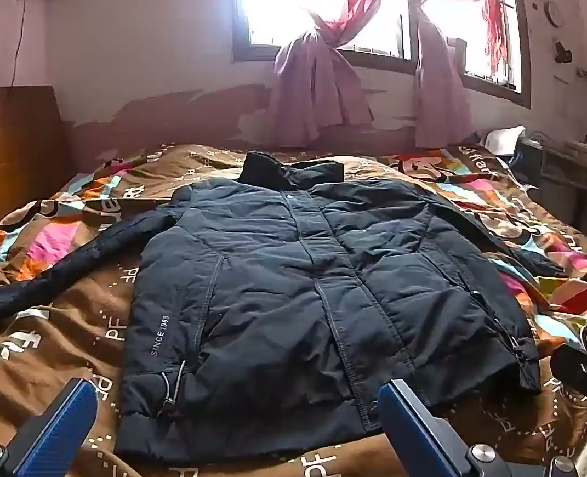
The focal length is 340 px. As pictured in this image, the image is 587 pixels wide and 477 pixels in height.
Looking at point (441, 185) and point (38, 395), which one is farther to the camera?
point (441, 185)

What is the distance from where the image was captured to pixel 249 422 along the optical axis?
246mm

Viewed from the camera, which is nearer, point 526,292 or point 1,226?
point 526,292

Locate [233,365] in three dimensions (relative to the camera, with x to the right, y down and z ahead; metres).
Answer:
(-0.050, 0.110, 0.275)

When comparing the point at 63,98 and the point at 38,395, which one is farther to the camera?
the point at 63,98

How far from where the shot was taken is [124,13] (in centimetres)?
122.8

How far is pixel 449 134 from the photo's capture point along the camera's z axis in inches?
62.46

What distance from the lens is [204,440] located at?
229 millimetres

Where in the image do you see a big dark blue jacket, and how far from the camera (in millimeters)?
[313,304], 373 millimeters

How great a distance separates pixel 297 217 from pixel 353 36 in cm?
131.7

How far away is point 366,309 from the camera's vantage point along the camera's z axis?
0.355m

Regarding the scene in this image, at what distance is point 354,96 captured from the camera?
59.52 inches

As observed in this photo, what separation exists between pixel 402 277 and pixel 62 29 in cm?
184.0

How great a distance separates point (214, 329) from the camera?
318 millimetres

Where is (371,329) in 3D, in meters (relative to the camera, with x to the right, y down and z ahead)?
(0.079, 0.088, 0.321)

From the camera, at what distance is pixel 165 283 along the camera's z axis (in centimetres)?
37.6

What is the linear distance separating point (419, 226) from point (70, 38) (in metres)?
1.738

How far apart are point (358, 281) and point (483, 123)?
1776mm
